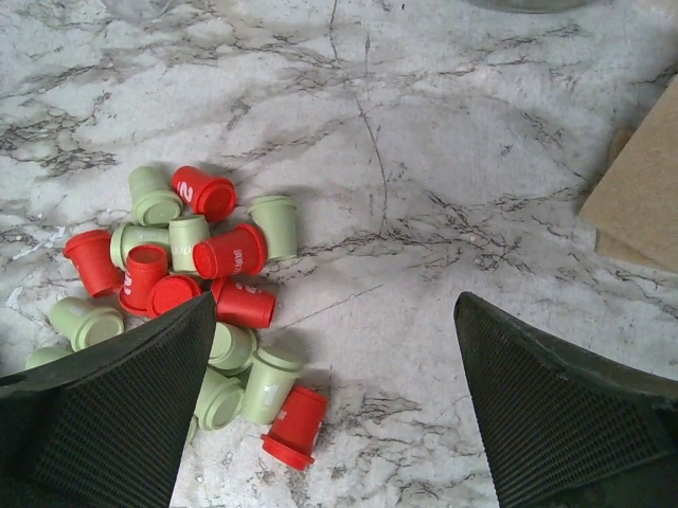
Between point (x=477, y=452) and point (x=549, y=104), the more distant from the lens is point (x=549, y=104).
From the lens, point (x=102, y=100) is about 0.365 m away.
In the real scene, point (x=120, y=481) and point (x=72, y=131) are separated by 0.367 m, point to point.
Point (x=120, y=481) sits 0.085 m from the camera.
